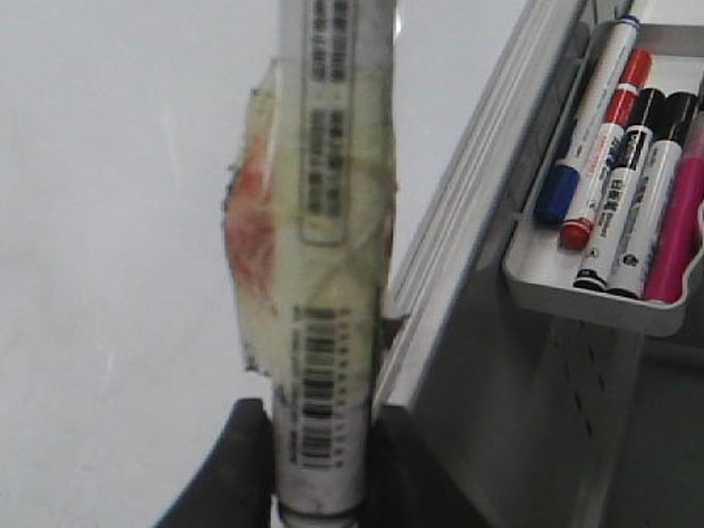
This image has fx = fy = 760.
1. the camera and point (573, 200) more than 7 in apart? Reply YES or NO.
YES
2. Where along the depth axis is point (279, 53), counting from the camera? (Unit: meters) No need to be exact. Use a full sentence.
In this image, the depth of point (279, 53) is roughly 0.08 m.
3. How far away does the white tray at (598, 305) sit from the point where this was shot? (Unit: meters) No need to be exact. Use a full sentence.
Relative to the camera, the white tray at (598, 305) sits at a depth of 0.37 m.
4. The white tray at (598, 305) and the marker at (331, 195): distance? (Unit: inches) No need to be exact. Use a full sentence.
The segment joining the white tray at (598, 305) and the marker at (331, 195) has a length of 12 in.
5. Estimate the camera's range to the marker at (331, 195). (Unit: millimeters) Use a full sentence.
The range from the camera to the marker at (331, 195) is 84 mm.
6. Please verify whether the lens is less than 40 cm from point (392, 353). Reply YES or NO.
YES
